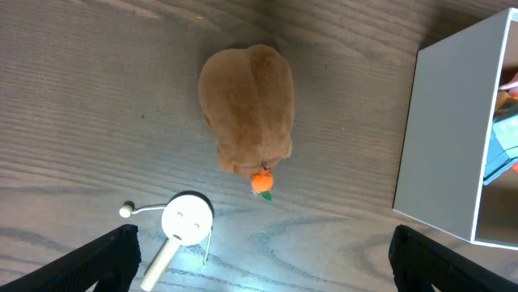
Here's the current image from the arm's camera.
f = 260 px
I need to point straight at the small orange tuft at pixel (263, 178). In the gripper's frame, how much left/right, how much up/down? Right: 0.2 cm; down: 5.6 cm
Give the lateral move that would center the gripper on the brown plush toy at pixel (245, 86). Left: 1.1 cm
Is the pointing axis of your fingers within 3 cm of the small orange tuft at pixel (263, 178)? No
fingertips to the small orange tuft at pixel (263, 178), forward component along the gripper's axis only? Around 12.7 cm
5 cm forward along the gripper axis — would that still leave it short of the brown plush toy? Yes
